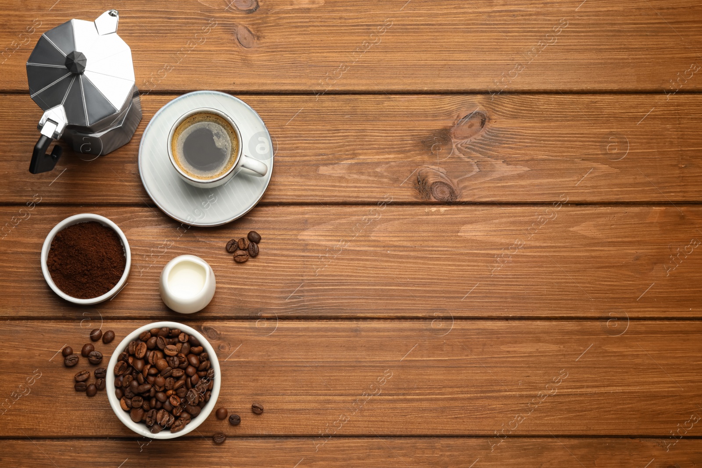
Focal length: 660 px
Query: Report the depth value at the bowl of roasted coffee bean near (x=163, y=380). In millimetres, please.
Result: 669 millimetres
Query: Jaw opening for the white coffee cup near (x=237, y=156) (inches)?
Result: 3.1 inches
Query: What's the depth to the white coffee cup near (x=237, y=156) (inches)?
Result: 26.9 inches
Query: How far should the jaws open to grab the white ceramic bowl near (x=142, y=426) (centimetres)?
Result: 11.7 centimetres
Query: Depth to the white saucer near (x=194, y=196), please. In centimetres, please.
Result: 70.3 centimetres
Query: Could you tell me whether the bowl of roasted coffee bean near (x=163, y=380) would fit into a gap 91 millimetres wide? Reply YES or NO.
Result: NO
